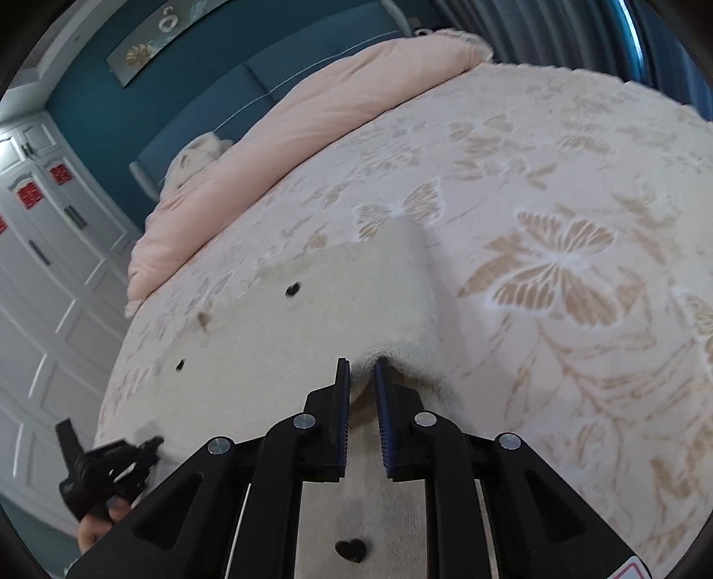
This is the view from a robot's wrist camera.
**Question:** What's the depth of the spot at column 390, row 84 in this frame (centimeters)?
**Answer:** 71.1 centimeters

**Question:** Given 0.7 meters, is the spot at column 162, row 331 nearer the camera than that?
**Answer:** yes

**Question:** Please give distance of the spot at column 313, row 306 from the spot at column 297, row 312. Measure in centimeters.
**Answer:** 2.1 centimeters

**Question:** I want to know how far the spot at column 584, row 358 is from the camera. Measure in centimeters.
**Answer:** 12.5 centimeters

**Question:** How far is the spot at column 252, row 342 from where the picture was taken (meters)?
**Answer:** 0.283 meters

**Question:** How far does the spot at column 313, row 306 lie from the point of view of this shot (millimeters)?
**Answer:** 264 millimeters

